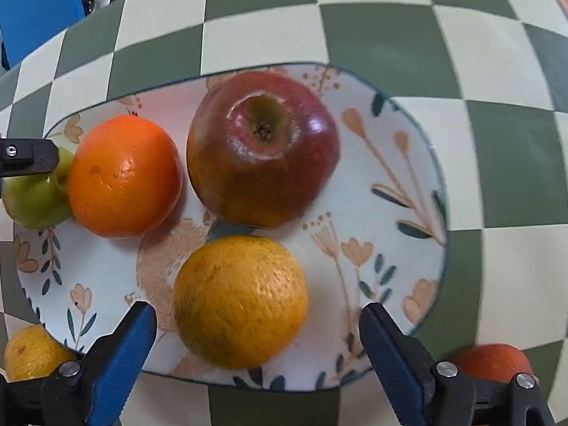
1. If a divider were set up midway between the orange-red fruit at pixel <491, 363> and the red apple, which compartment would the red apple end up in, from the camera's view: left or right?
Left.
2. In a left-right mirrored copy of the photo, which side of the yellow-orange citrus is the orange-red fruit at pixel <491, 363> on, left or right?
Left.
